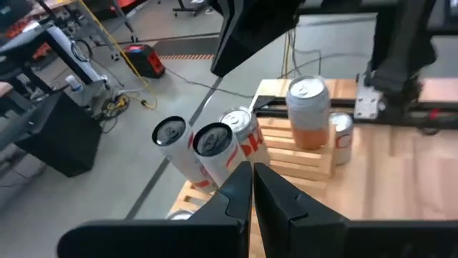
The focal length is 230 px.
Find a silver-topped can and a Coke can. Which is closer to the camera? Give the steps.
Silver-topped can: pixel (237, 117), depth ~ 35.1 cm
Coke can: pixel (215, 143), depth ~ 28.9 cm
Depths: 28.9 < 35.1
Closer: Coke can
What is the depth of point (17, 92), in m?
2.118
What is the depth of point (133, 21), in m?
4.868
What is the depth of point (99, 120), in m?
2.700
